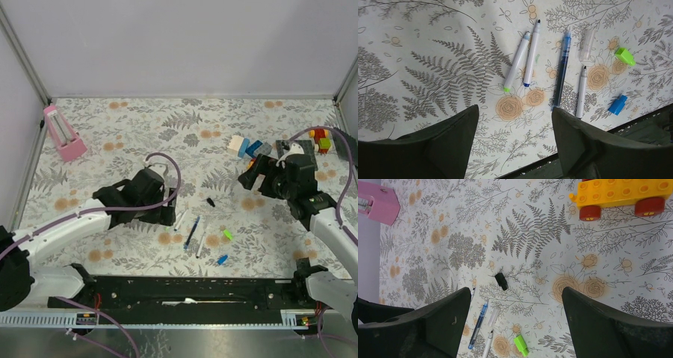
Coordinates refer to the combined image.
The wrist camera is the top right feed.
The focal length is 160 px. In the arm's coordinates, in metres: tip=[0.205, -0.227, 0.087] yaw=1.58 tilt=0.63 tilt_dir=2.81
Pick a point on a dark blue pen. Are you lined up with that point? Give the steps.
Dark blue pen: at (562, 68)
Going straight down, the gripper lands at: (501, 89)
Gap right in the picture ≈ 0.086 m
Gap up in the picture ≈ 0.027 m
Picture right, in the arm's axes = (cos(yaw), sin(yaw)) = (cos(1.58), sin(1.58)) = (-0.009, 1.000)
Picture up, in the arm's axes = (-sin(yaw), cos(yaw)) = (-1.000, -0.009)
Move = gap right × picture right + gap up × picture up = 0.086 × (-0.009, 1.000) + 0.027 × (-1.000, -0.009) = (-0.028, 0.086) m
New position = tip + move = (0.205, -0.227) + (-0.028, 0.086) = (0.177, -0.141) m
Length of the move = √((-0.028)² + 0.086²) = 0.090 m
Lined up (within 0.02 m)? 0.090 ≥ 0.02, so no
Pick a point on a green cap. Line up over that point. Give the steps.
Green cap: at (625, 56)
Going straight down, the gripper lands at: (501, 89)
Gap right in the picture ≈ 0.185 m
Gap up in the picture ≈ 0.044 m
Picture right, in the arm's axes = (cos(yaw), sin(yaw)) = (cos(1.58), sin(1.58)) = (-0.009, 1.000)
Picture up, in the arm's axes = (-sin(yaw), cos(yaw)) = (-1.000, -0.009)
Move = gap right × picture right + gap up × picture up = 0.185 × (-0.009, 1.000) + 0.044 × (-1.000, -0.009) = (-0.046, 0.185) m
New position = tip + move = (0.205, -0.227) + (-0.046, 0.185) = (0.159, -0.042) m
Length of the move = √((-0.046)² + 0.185²) = 0.191 m
Lined up to begin with (within 0.02 m)? 0.191 ≥ 0.02, so no
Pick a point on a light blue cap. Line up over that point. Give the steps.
Light blue cap: at (617, 104)
Going straight down, the gripper lands at: (501, 89)
Gap right in the picture ≈ 0.195 m
Gap up in the picture ≈ -0.037 m
Picture right, in the arm's axes = (cos(yaw), sin(yaw)) = (cos(1.58), sin(1.58)) = (-0.009, 1.000)
Picture up, in the arm's axes = (-sin(yaw), cos(yaw)) = (-1.000, -0.009)
Move = gap right × picture right + gap up × picture up = 0.195 × (-0.009, 1.000) + (-0.037) × (-1.000, -0.009) = (0.035, 0.195) m
New position = tip + move = (0.205, -0.227) + (0.035, 0.195) = (0.240, -0.032) m
Length of the move = √(0.035² + 0.195²) = 0.198 m
Lined up to begin with (within 0.02 m)? 0.198 ≥ 0.02, so no
